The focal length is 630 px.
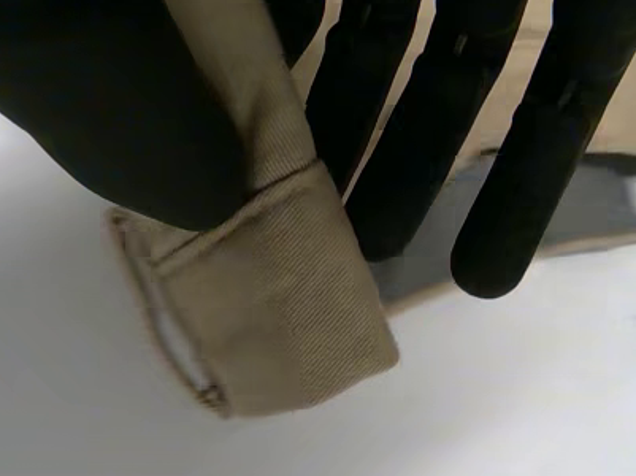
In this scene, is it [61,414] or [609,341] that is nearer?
[61,414]

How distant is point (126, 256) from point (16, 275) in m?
0.029

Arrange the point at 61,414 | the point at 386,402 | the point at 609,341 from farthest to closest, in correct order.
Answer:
the point at 609,341, the point at 386,402, the point at 61,414

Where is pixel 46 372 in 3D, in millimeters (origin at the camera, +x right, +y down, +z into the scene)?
(-72, 35, 160)

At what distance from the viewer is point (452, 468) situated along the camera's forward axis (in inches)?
7.92

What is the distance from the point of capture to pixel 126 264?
0.175 metres

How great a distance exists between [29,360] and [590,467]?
7.64 inches

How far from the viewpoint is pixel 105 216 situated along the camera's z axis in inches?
6.77

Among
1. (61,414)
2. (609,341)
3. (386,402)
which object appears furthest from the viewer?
(609,341)

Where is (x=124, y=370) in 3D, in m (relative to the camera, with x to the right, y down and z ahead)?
(-0.053, 0.036, 0.168)

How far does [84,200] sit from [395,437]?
4.68 inches

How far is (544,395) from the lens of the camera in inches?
8.88

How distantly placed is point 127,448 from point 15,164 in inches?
3.33

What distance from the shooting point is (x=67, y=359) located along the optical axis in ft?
0.535

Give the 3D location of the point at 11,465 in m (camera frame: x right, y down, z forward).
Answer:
(-0.077, 0.057, 0.151)

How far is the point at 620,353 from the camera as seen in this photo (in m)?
0.247

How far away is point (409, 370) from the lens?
205 mm

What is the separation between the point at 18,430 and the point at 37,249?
4.8cm

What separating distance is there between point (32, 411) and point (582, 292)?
201 mm

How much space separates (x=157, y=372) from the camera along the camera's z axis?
0.563 feet

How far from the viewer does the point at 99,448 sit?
16.0 centimetres

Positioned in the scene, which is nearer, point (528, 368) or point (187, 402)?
point (187, 402)

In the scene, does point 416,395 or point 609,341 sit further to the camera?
point 609,341
